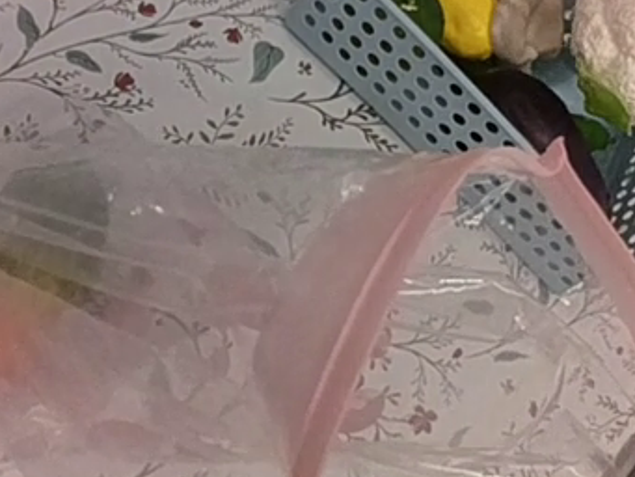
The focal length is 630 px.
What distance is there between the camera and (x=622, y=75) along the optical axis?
35.1 cm

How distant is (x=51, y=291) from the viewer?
28.9 cm

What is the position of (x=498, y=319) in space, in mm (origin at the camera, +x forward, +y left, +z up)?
(404, -118, -54)

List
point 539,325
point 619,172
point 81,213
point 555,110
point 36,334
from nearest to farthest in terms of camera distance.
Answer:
point 36,334 → point 81,213 → point 555,110 → point 539,325 → point 619,172

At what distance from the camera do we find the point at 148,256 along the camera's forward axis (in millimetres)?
316

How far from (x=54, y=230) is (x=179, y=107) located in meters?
0.100

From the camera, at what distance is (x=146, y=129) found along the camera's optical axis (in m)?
0.334

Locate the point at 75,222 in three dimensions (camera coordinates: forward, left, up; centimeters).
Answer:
(30.5, 12.2, 0.7)

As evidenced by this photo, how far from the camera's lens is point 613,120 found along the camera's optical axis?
373mm

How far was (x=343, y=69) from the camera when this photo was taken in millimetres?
385

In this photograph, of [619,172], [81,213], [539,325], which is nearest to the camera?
[81,213]

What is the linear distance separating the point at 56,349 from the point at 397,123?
240 mm

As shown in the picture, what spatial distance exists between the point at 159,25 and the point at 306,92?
0.099 meters

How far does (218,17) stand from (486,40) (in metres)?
0.179

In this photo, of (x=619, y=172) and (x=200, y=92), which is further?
(x=619, y=172)

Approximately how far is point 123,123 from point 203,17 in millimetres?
91

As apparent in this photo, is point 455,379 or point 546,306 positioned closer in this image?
point 455,379

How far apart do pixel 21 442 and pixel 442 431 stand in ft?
0.766

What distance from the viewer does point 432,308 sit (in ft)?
1.262

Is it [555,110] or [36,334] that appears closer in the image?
[36,334]

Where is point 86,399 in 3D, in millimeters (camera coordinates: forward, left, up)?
(282, 109, -78)

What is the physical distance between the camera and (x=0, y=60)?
0.308 m

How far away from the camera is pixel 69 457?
0.272 metres
